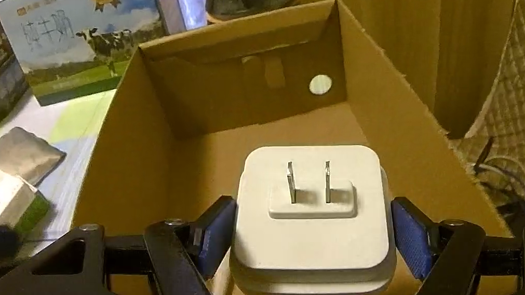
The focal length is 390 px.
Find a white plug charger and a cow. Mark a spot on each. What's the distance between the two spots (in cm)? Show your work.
White plug charger: pixel (312, 238), depth ≈ 11.5 cm
Cow: pixel (105, 43), depth ≈ 51.3 cm
Offset in the image plane ≈ 33.5 cm
Depth offset = 51.3 - 11.5 = 39.8 cm
Straight-line distance = √(offset in the image plane² + depth offset²) = √(33.5² + 39.8²) = 52.0 cm
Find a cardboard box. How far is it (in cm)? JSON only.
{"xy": [76, 23], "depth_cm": 48.4}
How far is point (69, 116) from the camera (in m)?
0.516
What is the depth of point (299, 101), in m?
0.438
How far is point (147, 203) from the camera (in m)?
0.300
